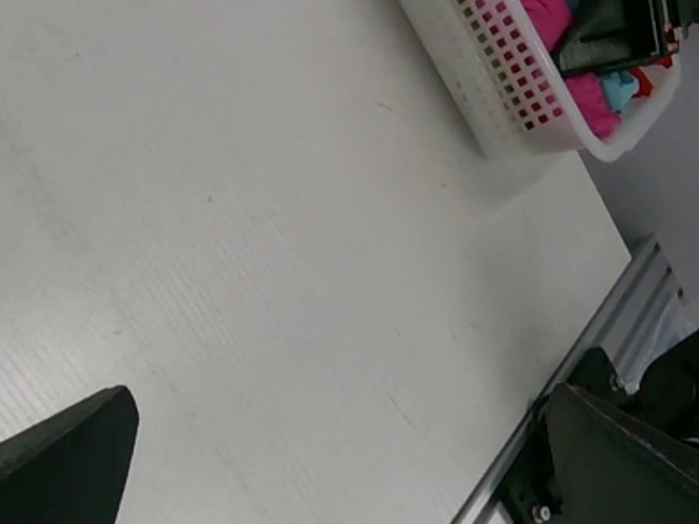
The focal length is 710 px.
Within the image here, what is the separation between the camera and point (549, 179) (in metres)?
0.67

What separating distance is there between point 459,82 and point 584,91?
0.10m

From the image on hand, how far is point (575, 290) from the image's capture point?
2.137 ft

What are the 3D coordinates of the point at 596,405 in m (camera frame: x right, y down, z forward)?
(0.046, 0.027, 0.129)

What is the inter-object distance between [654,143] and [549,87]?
272 millimetres

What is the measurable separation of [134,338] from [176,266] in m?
0.05

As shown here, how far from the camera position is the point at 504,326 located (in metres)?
0.56

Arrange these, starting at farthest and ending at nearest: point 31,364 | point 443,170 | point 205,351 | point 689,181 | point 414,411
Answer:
point 689,181, point 443,170, point 414,411, point 205,351, point 31,364

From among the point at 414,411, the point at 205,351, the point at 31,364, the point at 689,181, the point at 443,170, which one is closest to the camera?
the point at 31,364

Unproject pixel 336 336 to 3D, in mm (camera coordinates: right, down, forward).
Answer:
(-8, 47, 441)

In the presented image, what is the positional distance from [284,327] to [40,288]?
13.9cm

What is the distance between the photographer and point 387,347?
0.47m

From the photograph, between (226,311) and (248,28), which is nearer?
(226,311)

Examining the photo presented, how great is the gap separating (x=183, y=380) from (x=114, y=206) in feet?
0.32

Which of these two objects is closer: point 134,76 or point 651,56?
point 134,76

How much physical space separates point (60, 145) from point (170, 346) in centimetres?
11.4

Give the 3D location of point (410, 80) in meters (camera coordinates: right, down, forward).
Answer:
(0.048, -0.141, 0.569)

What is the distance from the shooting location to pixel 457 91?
583 millimetres

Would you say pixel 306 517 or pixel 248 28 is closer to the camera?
pixel 306 517

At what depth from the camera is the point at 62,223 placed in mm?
348

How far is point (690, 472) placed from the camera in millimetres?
95

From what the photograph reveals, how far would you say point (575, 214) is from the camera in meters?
0.69

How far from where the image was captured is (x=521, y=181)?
63.6 cm
